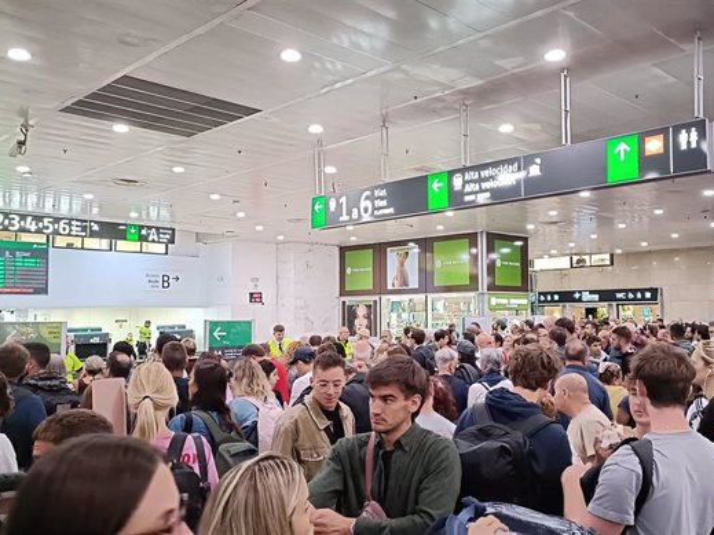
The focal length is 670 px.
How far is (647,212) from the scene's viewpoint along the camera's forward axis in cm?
1519

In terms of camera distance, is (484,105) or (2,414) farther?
(484,105)

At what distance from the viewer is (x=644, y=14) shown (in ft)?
17.4

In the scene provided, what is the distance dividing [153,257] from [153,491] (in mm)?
19391

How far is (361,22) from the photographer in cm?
555

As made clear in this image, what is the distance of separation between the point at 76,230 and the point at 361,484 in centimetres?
1178

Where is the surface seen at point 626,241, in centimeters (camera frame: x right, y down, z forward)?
(883, -86, 2137)

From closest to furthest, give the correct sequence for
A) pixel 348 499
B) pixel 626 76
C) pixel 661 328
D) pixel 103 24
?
pixel 348 499, pixel 103 24, pixel 626 76, pixel 661 328

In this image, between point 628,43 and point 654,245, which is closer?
point 628,43

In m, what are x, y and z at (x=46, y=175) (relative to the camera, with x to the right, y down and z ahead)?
(-5.18, -1.54, 11.46)

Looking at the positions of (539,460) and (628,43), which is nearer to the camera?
(539,460)

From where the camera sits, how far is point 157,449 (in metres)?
1.10

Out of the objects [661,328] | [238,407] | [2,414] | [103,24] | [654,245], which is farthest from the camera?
[654,245]

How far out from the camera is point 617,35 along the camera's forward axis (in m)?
5.70

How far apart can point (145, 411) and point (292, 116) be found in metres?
5.38

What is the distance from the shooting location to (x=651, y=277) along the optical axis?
25.7 meters

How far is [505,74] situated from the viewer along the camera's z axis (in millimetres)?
6648

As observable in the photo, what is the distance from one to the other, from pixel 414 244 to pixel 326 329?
4.35m

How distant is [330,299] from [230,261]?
3.74 m

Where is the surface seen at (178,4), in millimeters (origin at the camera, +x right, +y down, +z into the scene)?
(-1381, -2036, 5252)

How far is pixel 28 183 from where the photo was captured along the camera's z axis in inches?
475

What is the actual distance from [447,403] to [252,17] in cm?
344

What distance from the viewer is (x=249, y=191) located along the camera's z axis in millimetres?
13046
